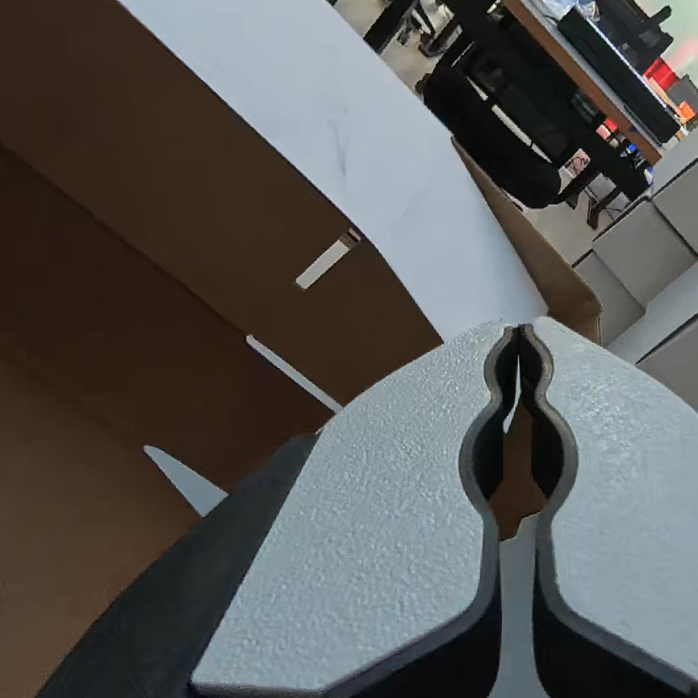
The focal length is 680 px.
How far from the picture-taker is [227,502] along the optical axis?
0.297 feet

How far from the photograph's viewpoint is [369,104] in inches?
5.81

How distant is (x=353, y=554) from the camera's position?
0.260 feet

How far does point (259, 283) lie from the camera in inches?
8.75

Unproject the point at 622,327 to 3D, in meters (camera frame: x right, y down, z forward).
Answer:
(0.208, -0.017, 0.477)

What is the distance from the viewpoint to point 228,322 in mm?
239

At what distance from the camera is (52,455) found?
0.729ft

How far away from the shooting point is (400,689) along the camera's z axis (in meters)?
0.07

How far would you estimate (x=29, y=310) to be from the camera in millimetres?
226

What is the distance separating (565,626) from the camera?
2.59 inches
